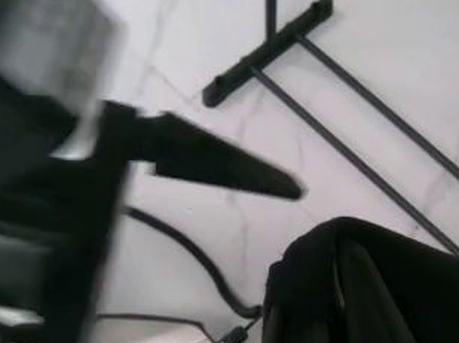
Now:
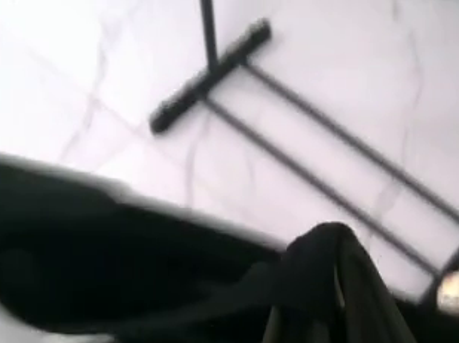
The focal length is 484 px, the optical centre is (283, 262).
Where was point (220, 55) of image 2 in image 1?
[279, 30]
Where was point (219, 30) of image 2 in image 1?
[280, 4]
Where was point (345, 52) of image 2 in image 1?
[408, 35]
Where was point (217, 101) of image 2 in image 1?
[272, 77]
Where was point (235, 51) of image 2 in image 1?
[294, 27]
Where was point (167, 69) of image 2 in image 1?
[223, 39]
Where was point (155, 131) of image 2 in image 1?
[207, 103]
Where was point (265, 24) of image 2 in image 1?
[327, 1]
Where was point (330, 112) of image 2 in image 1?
[387, 96]
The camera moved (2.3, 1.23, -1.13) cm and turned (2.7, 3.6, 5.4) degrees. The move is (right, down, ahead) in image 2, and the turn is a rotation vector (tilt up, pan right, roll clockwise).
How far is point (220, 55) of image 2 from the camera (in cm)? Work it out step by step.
Same point in image 1: (279, 30)
Lens distortion: small
With the camera's turn undone = (279, 30) rotated by (-2.7, -3.6, -5.4) degrees = (229, 59)
Disparity in x = 229 - 220 = 9 px, too small to triangulate
Depth by eye ≈ 120.8 cm
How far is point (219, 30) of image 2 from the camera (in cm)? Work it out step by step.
Same point in image 1: (280, 4)
Lens distortion: small
With the camera's turn undone = (280, 4) rotated by (-2.7, -3.6, -5.4) degrees = (227, 34)
Disparity in x = 227 - 219 = 8 px, too small to triangulate
Depth by eye ≈ 123.7 cm
